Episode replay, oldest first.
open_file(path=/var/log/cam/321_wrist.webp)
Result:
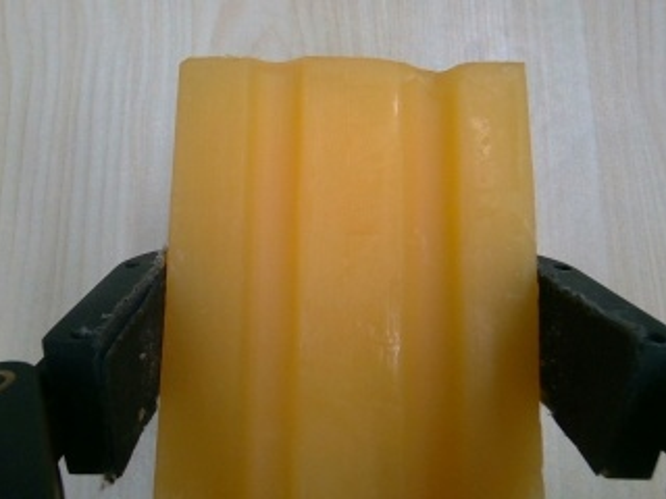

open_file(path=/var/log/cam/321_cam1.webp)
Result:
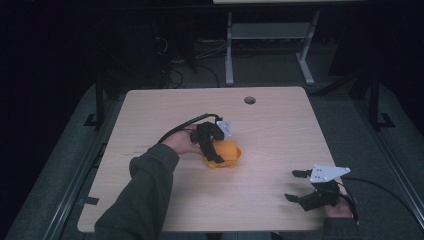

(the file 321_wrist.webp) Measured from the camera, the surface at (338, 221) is seven centimetres away.
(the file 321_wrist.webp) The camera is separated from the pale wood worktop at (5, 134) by seventeen centimetres.
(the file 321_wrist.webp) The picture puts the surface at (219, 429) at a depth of seven centimetres.
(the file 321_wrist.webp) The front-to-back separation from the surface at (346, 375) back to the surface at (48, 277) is nine centimetres.
